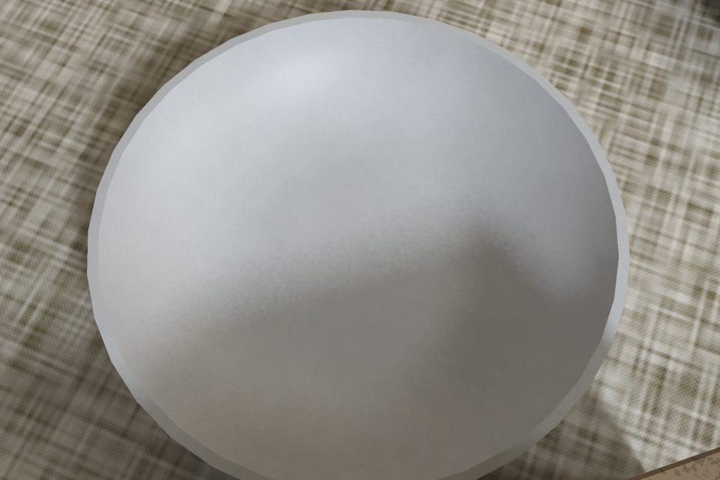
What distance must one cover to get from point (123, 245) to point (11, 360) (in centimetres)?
5.0

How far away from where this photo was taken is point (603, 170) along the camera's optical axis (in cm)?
23.1

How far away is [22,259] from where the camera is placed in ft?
0.826

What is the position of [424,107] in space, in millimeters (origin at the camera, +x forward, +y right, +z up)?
(261, 21, 43)

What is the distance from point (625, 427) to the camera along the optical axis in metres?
0.229

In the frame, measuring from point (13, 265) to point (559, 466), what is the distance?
6.89 inches

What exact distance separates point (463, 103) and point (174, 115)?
91 millimetres

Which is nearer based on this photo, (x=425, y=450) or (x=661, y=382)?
(x=425, y=450)

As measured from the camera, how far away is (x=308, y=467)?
0.205 meters

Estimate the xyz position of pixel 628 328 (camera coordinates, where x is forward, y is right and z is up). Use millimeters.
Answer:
(242, 81, -27)

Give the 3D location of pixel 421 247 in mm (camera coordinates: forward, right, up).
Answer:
(248, 19, -2)

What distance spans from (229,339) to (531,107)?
0.378 ft

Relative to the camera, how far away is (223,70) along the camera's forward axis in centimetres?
25.1

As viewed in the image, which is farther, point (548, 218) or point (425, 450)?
point (548, 218)

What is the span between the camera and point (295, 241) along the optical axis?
0.818 feet

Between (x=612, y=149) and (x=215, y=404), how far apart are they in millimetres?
152

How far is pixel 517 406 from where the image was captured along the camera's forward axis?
0.698 feet

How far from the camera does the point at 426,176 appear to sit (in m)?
0.259

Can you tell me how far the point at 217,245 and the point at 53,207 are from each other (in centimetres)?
5.7

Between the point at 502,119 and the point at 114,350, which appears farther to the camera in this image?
the point at 502,119

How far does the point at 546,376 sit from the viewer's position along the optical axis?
216 millimetres
